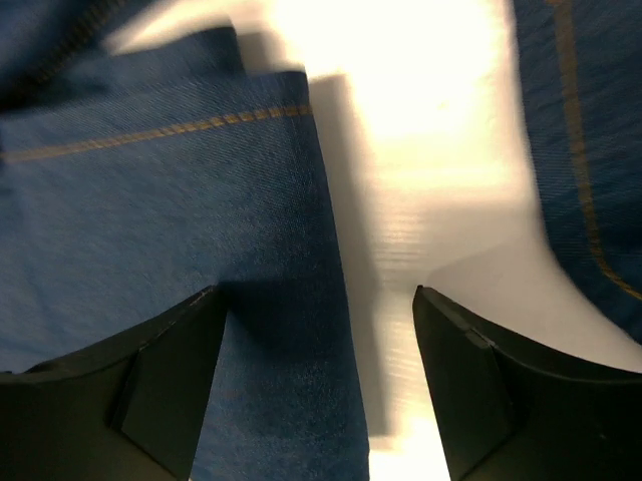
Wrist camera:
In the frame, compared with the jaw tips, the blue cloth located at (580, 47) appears higher.
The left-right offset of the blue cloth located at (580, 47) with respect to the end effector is 6.9cm to the right.
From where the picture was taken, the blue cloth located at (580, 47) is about 10.3cm away.
